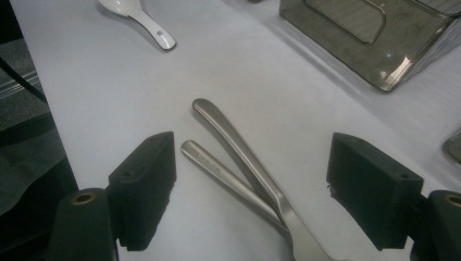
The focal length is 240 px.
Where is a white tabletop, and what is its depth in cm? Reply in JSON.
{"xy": [98, 82], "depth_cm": 22.5}
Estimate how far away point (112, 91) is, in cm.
21.8
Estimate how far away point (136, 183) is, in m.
0.065
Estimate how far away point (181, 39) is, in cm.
25.3
